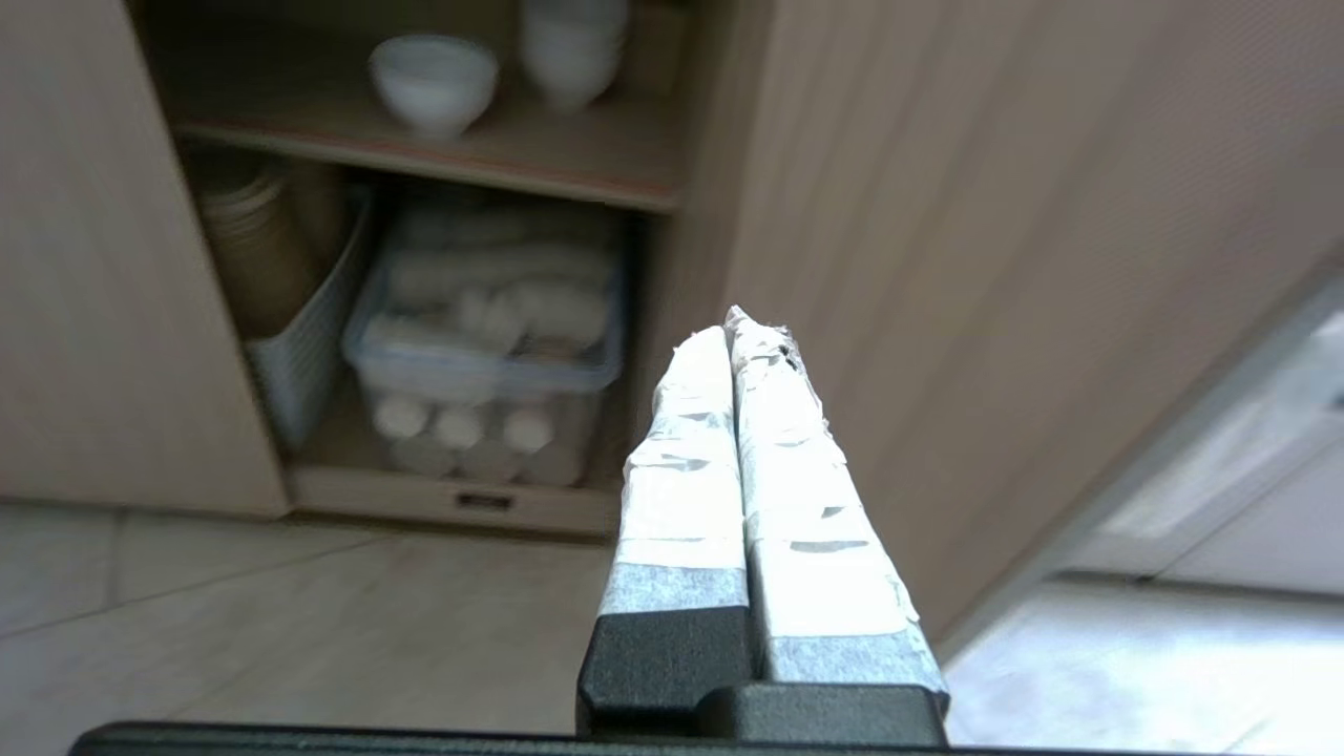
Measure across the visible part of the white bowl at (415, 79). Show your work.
Physical size ≈ 11.5 cm
Opposite edges: (370, 68), (490, 99)
Apparent size = √((490 − 370)² + (99 − 68)²) = 124 px
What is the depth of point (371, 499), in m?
0.879
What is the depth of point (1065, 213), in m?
0.180
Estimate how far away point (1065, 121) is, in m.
0.180
